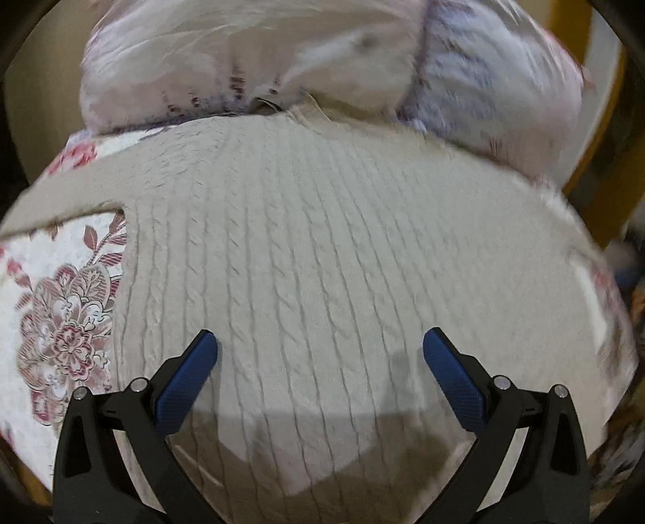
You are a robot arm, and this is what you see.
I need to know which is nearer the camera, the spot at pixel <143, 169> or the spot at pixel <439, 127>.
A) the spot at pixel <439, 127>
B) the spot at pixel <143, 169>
B)
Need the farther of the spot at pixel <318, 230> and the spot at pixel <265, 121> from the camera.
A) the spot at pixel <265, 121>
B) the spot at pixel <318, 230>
A)
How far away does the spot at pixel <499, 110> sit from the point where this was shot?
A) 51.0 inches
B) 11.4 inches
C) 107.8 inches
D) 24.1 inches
B)
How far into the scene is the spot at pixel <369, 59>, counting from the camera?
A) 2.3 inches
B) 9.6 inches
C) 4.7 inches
B)
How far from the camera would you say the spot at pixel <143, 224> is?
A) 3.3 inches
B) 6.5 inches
B)
